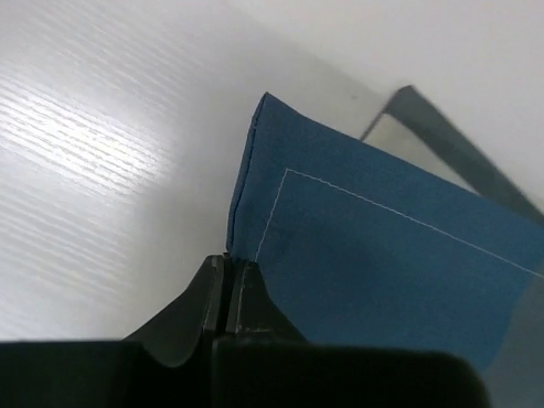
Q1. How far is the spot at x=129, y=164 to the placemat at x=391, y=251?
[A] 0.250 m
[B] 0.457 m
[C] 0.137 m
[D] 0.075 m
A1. [C] 0.137 m

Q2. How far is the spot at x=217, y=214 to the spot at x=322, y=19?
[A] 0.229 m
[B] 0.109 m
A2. [B] 0.109 m

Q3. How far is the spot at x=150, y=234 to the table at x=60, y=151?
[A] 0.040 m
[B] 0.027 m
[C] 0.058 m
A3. [C] 0.058 m

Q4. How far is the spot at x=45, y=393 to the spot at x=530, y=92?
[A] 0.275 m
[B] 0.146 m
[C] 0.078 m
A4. [A] 0.275 m

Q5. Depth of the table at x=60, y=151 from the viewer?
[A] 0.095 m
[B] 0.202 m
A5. [B] 0.202 m

